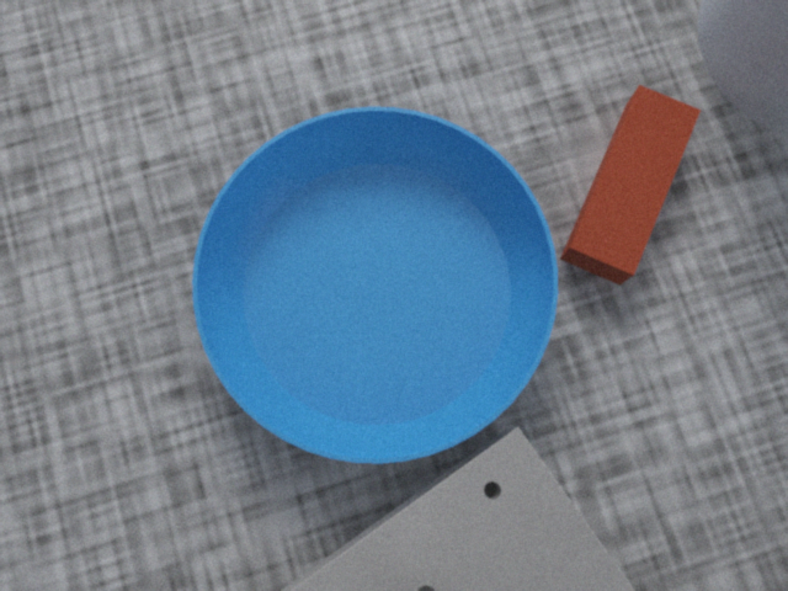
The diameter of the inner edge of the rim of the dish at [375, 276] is 11cm.
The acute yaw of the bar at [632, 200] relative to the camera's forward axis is 25°.
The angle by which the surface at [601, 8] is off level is 0°.
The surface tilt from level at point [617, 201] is 0°.
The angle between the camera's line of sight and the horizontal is 78°.
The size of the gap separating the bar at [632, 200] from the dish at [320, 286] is 1cm.
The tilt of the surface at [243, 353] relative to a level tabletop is 54°.
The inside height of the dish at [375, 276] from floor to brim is 2cm.
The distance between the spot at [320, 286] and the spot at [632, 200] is 11cm.
